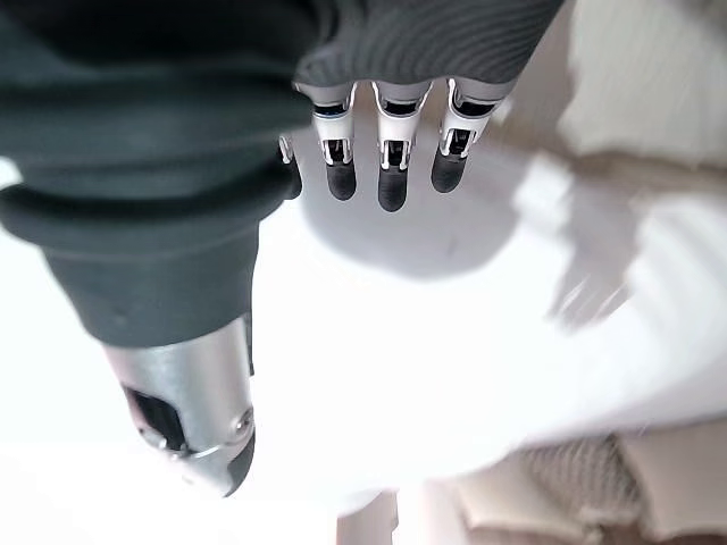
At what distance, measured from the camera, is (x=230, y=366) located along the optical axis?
0.236ft

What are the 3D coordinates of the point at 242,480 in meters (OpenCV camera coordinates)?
(-0.027, 0.049, 0.092)

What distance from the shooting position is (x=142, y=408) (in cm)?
7.0

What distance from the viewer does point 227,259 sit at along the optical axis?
0.060m

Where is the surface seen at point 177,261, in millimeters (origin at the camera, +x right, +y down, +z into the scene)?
(-26, -4, 55)

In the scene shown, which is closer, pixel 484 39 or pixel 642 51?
pixel 484 39

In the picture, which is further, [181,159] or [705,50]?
[705,50]

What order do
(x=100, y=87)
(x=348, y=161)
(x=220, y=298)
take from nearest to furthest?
1. (x=100, y=87)
2. (x=220, y=298)
3. (x=348, y=161)

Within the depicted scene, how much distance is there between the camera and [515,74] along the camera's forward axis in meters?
0.087

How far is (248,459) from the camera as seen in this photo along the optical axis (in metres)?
0.090

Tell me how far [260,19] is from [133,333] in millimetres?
51

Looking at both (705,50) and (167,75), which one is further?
(705,50)

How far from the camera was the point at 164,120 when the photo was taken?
0.044 metres

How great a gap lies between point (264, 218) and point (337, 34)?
0.116 feet

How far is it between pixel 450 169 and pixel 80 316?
158 millimetres

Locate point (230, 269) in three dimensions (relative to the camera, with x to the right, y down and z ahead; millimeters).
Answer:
(-20, -3, 62)

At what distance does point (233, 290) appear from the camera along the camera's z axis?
0.065 meters

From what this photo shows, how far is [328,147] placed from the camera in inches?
6.42

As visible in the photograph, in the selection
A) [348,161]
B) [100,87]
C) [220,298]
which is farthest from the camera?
[348,161]

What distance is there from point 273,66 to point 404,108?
0.101 m

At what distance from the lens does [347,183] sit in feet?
0.608

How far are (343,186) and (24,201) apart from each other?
0.150 m
